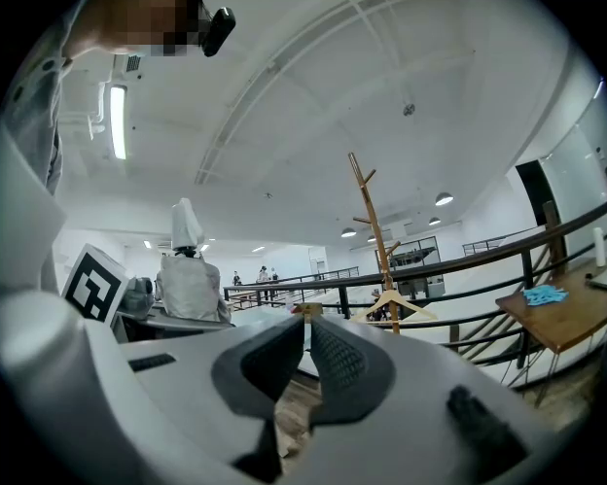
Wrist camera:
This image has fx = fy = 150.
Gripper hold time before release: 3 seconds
Looking at this photo, is the surface at (260, 148) farther from the camera than the coat rack at (378, 241)? (yes/no)
=> yes
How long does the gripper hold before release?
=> 3 seconds
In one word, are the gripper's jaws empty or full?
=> Empty
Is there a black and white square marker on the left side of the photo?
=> Yes, there is.
Compare the surface at (421, 128) with the surface at (349, 194): which one is closer to the camera?
=> the surface at (421, 128)
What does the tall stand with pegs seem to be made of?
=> It seems to be made of wood.
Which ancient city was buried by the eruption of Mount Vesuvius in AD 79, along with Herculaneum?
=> Pompeii
